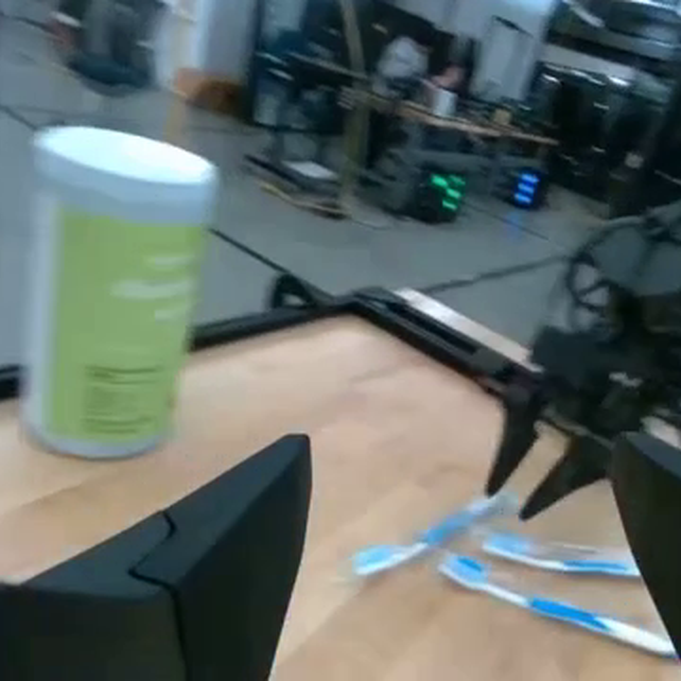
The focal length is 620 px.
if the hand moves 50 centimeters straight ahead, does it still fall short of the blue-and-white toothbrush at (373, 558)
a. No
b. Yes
a
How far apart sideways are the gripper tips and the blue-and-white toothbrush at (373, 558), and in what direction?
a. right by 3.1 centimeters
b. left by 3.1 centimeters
b
